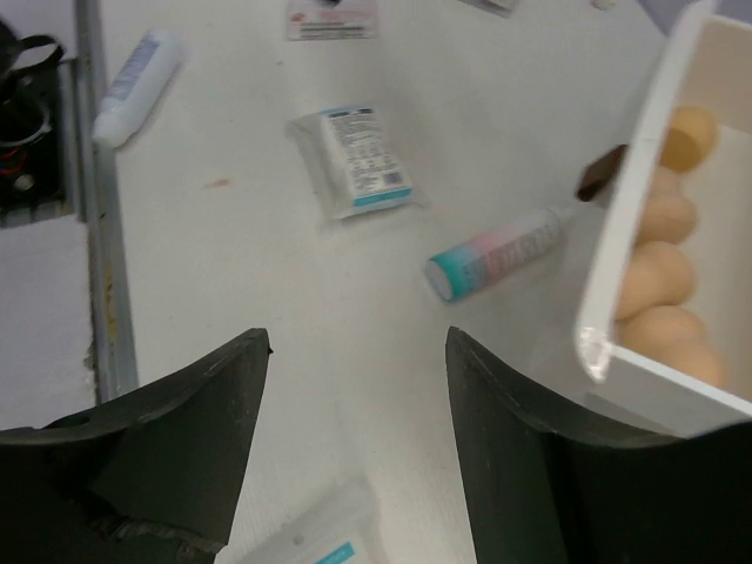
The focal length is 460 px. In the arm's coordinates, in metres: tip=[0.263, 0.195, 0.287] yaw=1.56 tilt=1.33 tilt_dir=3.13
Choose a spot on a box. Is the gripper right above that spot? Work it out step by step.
Box: pixel (706, 65)
Going straight down, the gripper lands at: (358, 442)
Gap right in the picture ~ 0.222 m
Gap up in the picture ~ 0.212 m
Picture right, in the arm's axes = (cos(yaw), sin(yaw)) = (cos(1.56), sin(1.56)) = (0.011, 1.000)
Picture up, in the arm's axes = (-sin(yaw), cos(yaw)) = (-1.000, 0.011)
Move = gap right * picture right + gap up * picture up = 0.222 * (0.011, 1.000) + 0.212 * (-1.000, 0.011) = (-0.210, 0.224) m
Target = tip + move = (0.263, 0.195) + (-0.210, 0.224) = (0.053, 0.419) m
Length of the move = sqrt((-0.210)**2 + 0.224**2) = 0.307 m
Lined up (within 0.02 m)? 0.307 >= 0.02, so no
